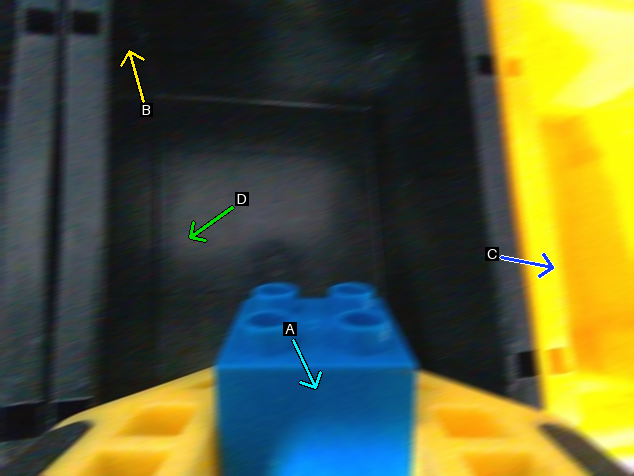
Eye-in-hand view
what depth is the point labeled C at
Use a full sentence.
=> Looking through the camera, the point labeled C is about 11.2 cm away.
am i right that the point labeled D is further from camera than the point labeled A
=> yes
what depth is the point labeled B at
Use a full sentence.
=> The estimated depth of the point labeled B from the camera is 11.6 cm.
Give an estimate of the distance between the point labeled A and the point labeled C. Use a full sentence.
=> The segment joining the point labeled A and the point labeled C has a length of 8.7 cm.
